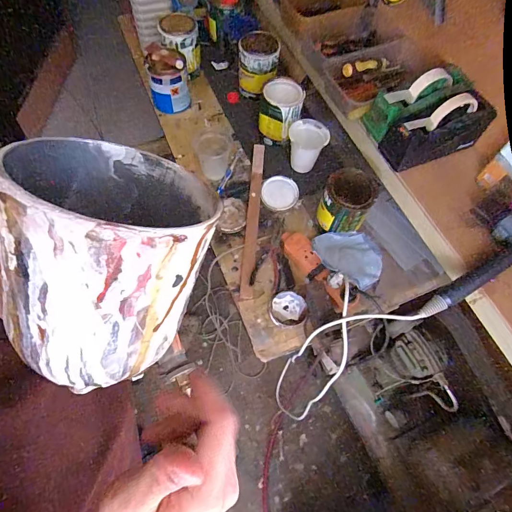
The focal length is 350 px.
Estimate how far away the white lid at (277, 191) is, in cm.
84.1
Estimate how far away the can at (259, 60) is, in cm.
94.0
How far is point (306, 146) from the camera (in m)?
0.800
